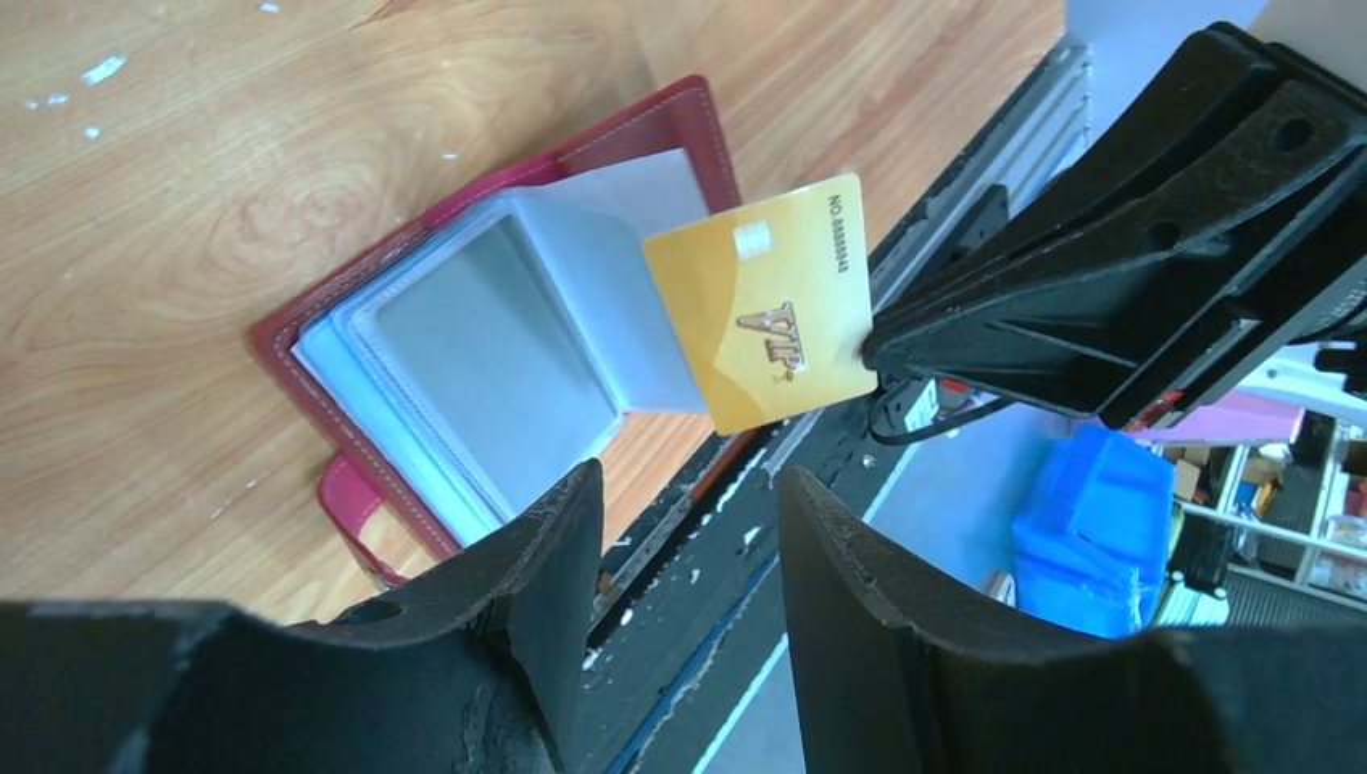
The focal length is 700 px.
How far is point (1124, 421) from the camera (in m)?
0.212
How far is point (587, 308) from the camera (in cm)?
23.1
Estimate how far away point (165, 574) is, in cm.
17.2
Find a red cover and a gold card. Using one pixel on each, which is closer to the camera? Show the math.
Red cover: pixel (666, 121), depth ~ 22.3 cm
Gold card: pixel (761, 270), depth ~ 17.6 cm
Compare the depths: 17.6 < 22.3
Answer: gold card
